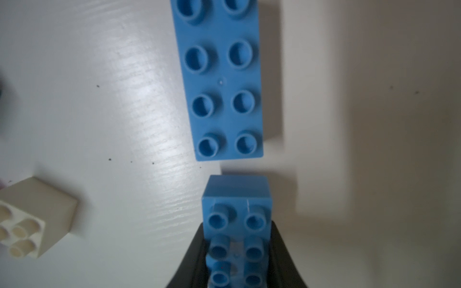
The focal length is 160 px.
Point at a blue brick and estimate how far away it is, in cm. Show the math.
Pixel: (236, 199)
Edges: (203, 231), (270, 231)
Apparent size = 270 − 203 = 67 px
True size ≈ 3.1 cm
Distance from the camera = focal length × true size ÷ apparent size = 160 × 3.1 ÷ 67 = 7.4 cm
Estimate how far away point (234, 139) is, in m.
0.07
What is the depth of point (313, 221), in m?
0.11
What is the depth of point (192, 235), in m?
0.11
